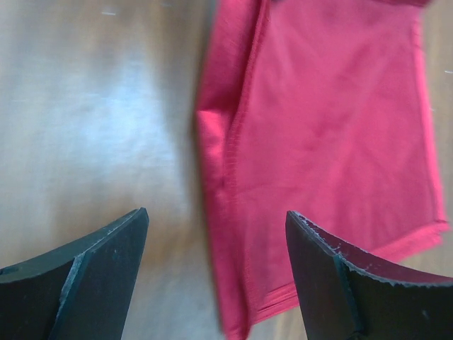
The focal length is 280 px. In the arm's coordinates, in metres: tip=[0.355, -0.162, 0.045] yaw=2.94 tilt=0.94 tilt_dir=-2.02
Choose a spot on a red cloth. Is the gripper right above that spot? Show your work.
Red cloth: pixel (313, 115)
Going straight down, the gripper lands at: (200, 212)
Offset right in the picture ≈ 0.090 m
Offset up in the picture ≈ 0.074 m
Picture right, in the arm's axes = (cos(yaw), sin(yaw)) = (cos(2.94), sin(2.94)) = (-0.980, 0.200)
Picture up, in the arm's axes = (-sin(yaw), cos(yaw)) = (-0.200, -0.980)
Move = offset right × picture right + offset up × picture up = 0.090 × (-0.980, 0.200) + 0.074 × (-0.200, -0.980) = (-0.103, -0.055) m
Goal = tip + move = (0.355, -0.162) + (-0.103, -0.055) = (0.252, -0.217) m
Distance to move = √((-0.103)² + (-0.055)²) = 0.117 m
Lined up (within 0.02 m)? 0.117 ≥ 0.02, so no
